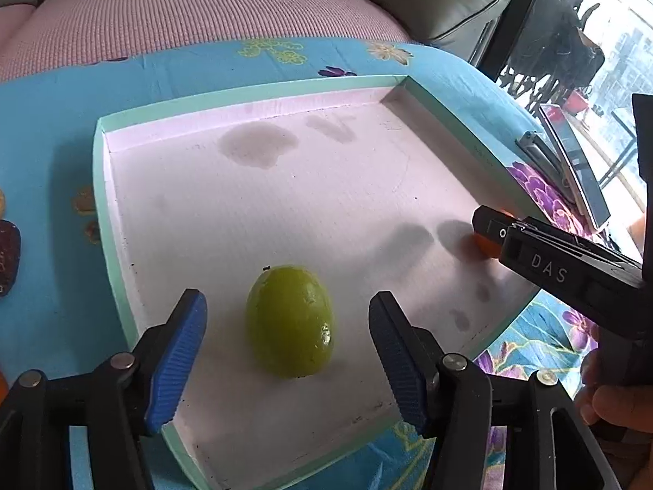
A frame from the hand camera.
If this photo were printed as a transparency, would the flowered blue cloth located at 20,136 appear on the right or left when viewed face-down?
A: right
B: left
A
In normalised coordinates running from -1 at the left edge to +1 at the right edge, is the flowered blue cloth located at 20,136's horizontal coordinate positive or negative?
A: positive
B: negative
B
